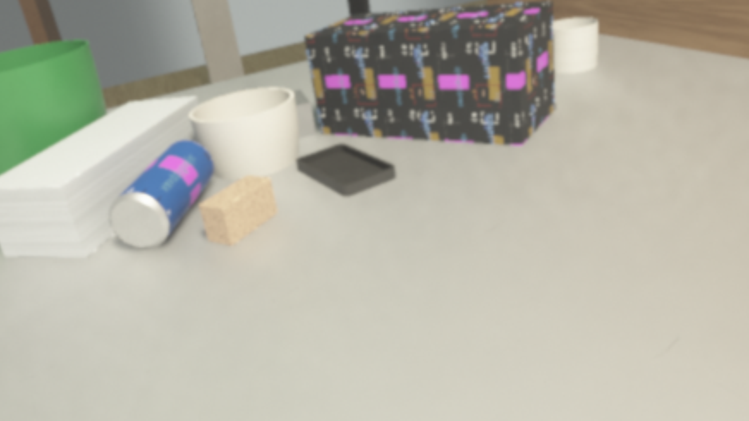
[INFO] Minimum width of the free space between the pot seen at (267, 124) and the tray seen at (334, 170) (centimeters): 1.4
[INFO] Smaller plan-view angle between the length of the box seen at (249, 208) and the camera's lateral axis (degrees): 60
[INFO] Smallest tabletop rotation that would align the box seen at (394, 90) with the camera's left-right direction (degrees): 30
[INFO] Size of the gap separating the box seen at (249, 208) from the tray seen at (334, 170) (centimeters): 5.8
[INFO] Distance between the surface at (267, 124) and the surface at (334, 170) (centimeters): 8.1
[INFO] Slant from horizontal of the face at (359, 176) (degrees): 6
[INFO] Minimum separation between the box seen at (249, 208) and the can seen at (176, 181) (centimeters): 2.8
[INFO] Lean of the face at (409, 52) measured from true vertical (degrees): 0
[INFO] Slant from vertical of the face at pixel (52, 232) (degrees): 0
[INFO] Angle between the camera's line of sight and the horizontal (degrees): 26
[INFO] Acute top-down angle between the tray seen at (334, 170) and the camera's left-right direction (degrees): 57
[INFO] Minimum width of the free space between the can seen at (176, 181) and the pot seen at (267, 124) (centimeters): 0.7
